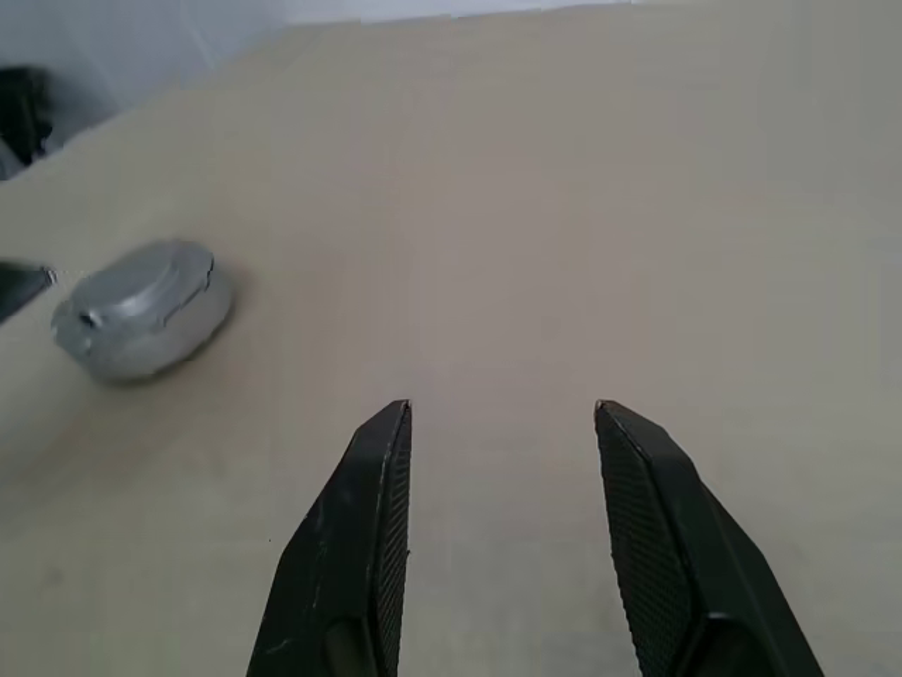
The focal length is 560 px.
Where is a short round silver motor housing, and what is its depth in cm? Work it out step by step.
Location: (140, 327)
Endpoints: (71, 356), (218, 270)
Apparent size = sqrt((218 - 71)^2 + (356 - 270)^2) = 170 px
Real size ≈ 8.3 cm
Distance = focal length * real size / apparent size = 560 * 8.3 / 170 = 27.3 cm
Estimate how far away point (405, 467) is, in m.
0.090
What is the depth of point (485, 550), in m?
0.134
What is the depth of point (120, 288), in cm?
28.1
